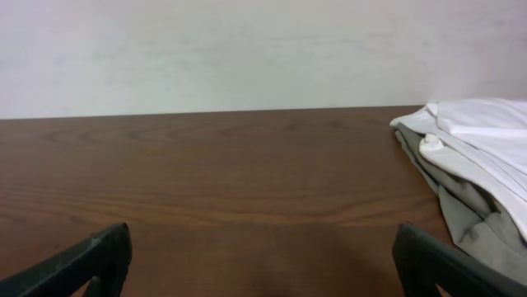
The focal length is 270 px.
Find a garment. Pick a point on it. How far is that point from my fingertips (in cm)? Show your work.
Where the fingertips would meet: at (260, 245), depth ~ 9.5 cm
Garment: at (482, 227), depth ~ 26.0 cm
Forward = object depth - fingertip depth = 26.0 - 9.5 = 16.5 cm
Right of the fingertips ~ 21.7 cm
Down from the fingertips ~ 4.4 cm
Distance = sqrt(forward**2 + right**2 + down**2) = sqrt(16.5**2 + 21.7**2 + 4.4**2) = 27.6 cm
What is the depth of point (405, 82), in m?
0.567
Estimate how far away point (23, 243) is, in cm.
32.1
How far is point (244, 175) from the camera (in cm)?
40.9
